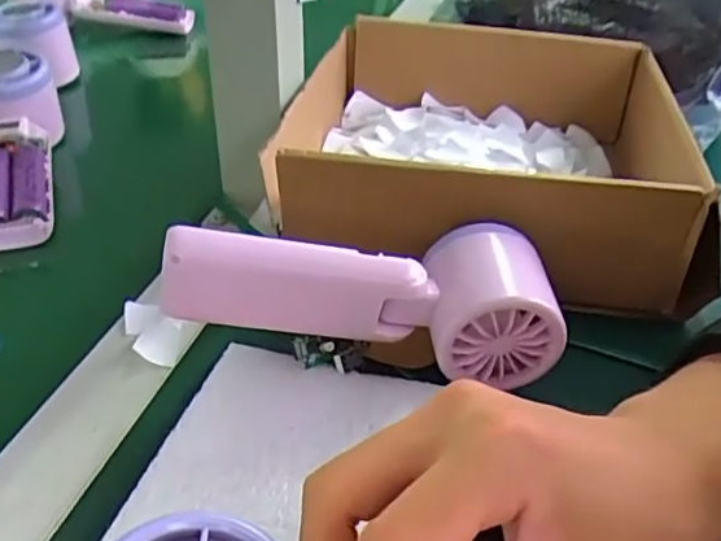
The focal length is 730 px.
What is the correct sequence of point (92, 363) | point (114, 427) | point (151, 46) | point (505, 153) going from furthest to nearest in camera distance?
1. point (151, 46)
2. point (505, 153)
3. point (92, 363)
4. point (114, 427)

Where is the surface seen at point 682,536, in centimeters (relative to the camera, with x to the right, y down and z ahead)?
(8.6, 7.1, 19.1)

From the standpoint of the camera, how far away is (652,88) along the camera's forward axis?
472 mm

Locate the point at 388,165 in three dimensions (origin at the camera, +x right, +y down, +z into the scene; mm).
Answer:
(13, -47, 325)

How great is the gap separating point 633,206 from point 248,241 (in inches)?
6.76

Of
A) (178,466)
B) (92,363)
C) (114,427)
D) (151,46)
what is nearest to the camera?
(178,466)

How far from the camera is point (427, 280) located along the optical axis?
0.300 m

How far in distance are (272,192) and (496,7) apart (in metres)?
0.340

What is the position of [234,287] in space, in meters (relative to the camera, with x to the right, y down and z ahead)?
(-0.050, 0.007, 0.291)

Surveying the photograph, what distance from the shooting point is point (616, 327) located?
1.168 feet

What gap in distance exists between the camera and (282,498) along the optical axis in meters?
0.261

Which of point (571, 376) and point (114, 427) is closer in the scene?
point (114, 427)

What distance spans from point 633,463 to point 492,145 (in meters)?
0.280

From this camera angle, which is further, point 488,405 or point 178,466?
point 178,466

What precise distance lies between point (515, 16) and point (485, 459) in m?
0.493

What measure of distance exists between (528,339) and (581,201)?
0.233 feet

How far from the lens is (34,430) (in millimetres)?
299

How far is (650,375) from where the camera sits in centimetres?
33.0

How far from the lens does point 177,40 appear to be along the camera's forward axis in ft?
2.194

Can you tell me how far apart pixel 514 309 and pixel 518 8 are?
365mm

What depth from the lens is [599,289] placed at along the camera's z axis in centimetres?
35.3

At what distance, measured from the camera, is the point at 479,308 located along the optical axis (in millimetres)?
289

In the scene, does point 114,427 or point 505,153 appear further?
point 505,153
